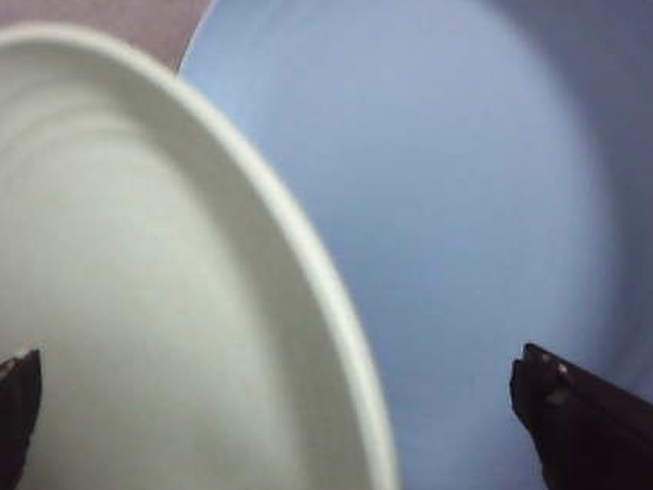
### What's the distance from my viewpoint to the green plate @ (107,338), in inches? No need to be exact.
7 inches.

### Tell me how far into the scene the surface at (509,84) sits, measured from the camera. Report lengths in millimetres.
208 millimetres.

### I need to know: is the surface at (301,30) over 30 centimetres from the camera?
No.

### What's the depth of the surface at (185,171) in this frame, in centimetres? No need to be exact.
16 centimetres.

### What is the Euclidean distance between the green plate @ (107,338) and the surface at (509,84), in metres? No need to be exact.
0.13 metres.

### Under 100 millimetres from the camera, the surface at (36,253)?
No.

